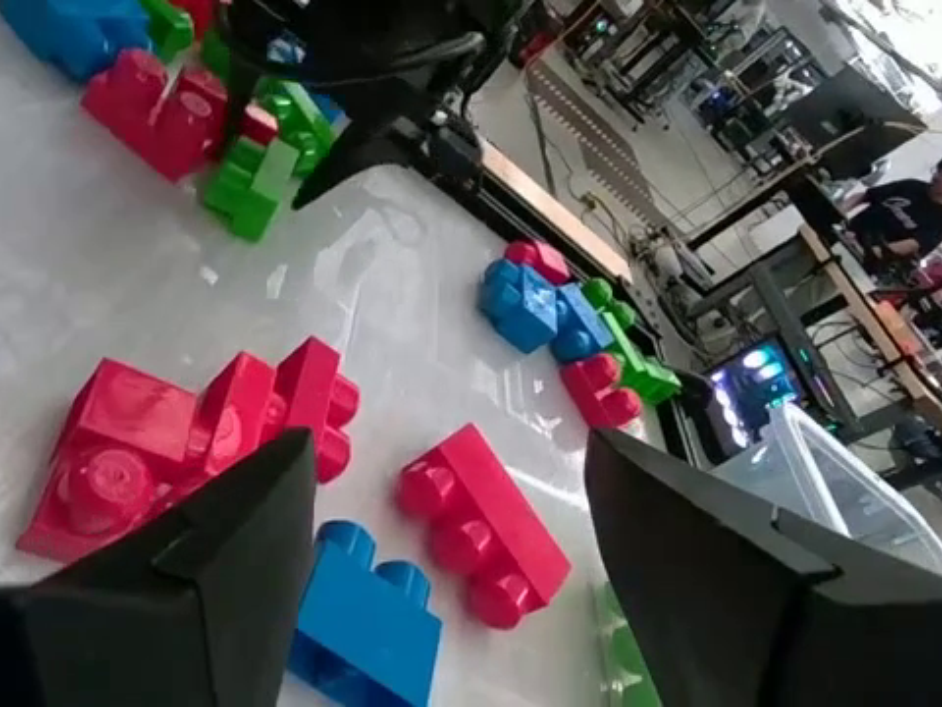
Viewed through the wrist-mounted camera, the blue block at [75, 32] is displaced vertically from the gripper's boresight by 10 centimetres up.
Along its own axes, the gripper should go toward the red block at [491, 541] by 4 centimetres to the right and 14 centimetres down.
With respect to the gripper tips, the lateral displacement of the blue brick at [517, 293] is 9 centimetres to the right.
The axial distance from the jaws to the blue block at [75, 32] is 28 centimetres.
